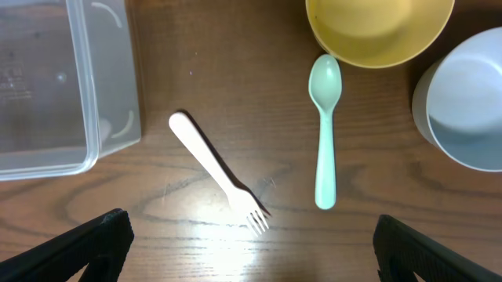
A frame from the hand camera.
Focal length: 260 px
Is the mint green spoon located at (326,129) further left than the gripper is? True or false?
False.

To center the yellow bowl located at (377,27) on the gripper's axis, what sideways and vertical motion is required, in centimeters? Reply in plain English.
Move 12.7 centimetres right and 6.9 centimetres up to align with the yellow bowl located at (377,27).

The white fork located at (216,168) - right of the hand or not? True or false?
False.

